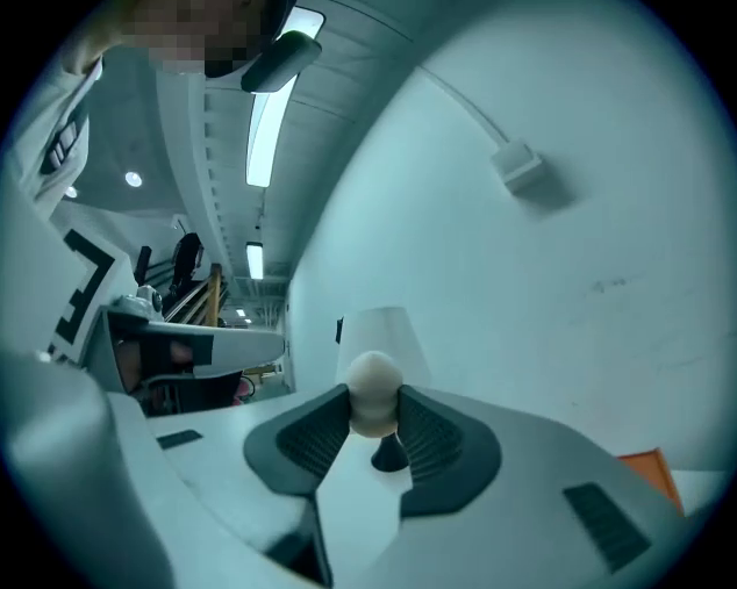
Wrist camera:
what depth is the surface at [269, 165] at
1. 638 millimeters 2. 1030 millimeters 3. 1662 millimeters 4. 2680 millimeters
2. 1030 millimeters
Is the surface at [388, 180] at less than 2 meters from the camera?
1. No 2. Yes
2. Yes
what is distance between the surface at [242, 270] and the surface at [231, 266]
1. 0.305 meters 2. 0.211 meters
1. 0.305 meters
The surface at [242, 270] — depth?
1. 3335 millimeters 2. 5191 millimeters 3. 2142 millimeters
1. 3335 millimeters
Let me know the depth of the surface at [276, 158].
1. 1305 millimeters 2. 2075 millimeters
1. 1305 millimeters
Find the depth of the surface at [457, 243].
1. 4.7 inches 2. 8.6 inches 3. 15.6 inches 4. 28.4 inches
3. 15.6 inches
